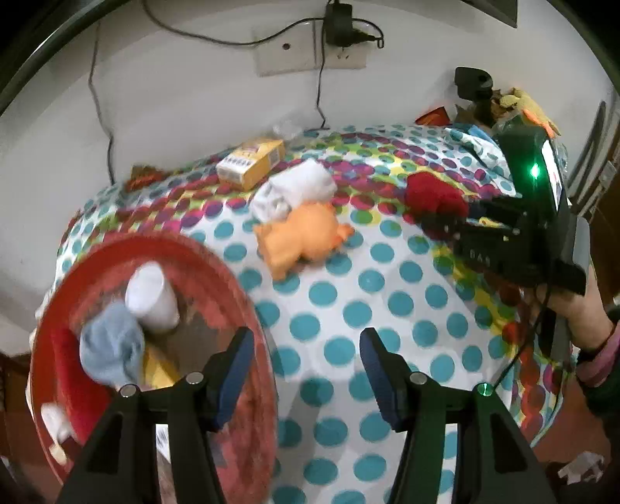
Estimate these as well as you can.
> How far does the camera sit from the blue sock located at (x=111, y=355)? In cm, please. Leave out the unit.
11.0
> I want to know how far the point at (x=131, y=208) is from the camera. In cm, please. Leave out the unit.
27.6
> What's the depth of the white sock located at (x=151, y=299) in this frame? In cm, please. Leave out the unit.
15.5
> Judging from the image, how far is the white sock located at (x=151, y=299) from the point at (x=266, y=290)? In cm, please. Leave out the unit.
9.9
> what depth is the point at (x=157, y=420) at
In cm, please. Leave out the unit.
6.0
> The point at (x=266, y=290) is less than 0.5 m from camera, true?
yes
